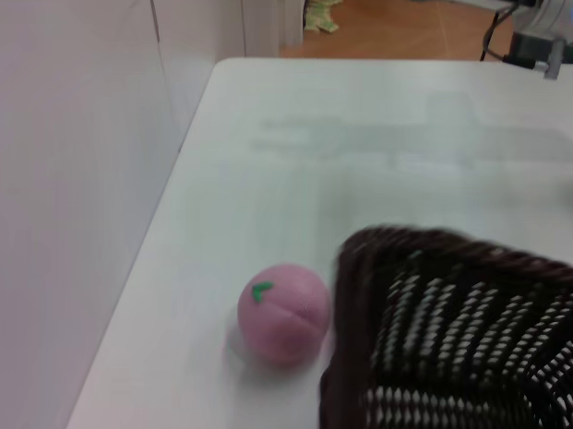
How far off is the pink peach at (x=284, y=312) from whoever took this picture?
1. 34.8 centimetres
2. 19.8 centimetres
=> 1. 34.8 centimetres
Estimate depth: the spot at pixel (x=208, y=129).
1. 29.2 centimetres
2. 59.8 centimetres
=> 2. 59.8 centimetres
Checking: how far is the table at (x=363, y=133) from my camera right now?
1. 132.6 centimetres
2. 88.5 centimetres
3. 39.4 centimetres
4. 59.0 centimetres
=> 4. 59.0 centimetres
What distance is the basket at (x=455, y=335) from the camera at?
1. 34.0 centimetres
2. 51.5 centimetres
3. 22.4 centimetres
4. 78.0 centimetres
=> 1. 34.0 centimetres
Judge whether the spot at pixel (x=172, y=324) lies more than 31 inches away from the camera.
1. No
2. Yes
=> 1. No
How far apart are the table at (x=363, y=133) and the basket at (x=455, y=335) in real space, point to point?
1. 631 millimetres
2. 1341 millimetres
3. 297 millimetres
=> 3. 297 millimetres
